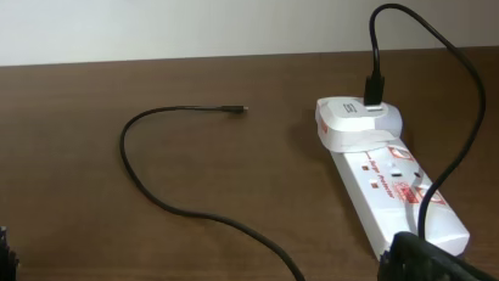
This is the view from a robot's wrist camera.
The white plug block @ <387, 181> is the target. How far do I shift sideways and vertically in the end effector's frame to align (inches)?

Right by 6.0 in and down by 4.8 in

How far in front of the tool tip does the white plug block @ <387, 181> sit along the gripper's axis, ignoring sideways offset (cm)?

19.7 cm

